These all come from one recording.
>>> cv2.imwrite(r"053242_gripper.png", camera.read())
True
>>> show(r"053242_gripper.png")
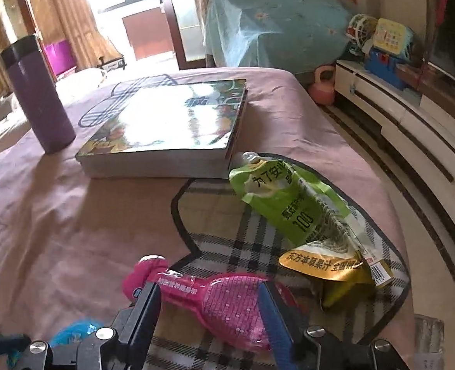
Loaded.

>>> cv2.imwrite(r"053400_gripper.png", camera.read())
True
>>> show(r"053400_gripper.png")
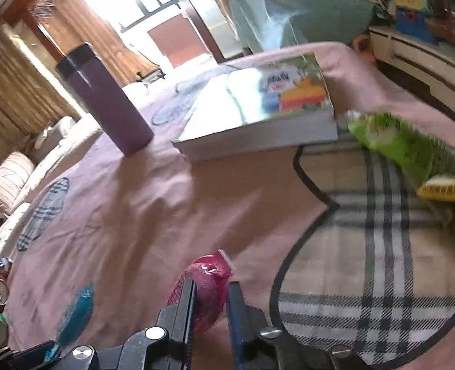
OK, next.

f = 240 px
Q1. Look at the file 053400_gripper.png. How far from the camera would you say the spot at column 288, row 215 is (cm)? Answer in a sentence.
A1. The distance from the camera to the spot at column 288, row 215 comes out to 16.1 cm.

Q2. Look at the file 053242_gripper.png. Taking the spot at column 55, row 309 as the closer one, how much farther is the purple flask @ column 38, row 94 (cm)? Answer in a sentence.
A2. The offset in depth of the purple flask @ column 38, row 94 relative to the spot at column 55, row 309 is 12.3 cm.

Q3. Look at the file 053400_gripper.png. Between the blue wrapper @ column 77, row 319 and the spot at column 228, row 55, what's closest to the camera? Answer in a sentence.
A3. Measured from the camera, the closer of the blue wrapper @ column 77, row 319 and the spot at column 228, row 55 is the blue wrapper @ column 77, row 319.

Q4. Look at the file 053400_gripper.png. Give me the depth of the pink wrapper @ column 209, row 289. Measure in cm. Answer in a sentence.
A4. The range from the camera to the pink wrapper @ column 209, row 289 is 11.7 cm.

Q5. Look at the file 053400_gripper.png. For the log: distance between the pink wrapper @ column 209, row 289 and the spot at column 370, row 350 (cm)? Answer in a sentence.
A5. The pink wrapper @ column 209, row 289 and the spot at column 370, row 350 sit about 9.4 cm from each other.

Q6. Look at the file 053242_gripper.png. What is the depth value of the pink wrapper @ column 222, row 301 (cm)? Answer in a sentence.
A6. In camera coordinates, the pink wrapper @ column 222, row 301 has a depth of 11.6 cm.

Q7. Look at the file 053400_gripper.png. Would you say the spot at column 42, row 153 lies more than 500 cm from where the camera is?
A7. No.

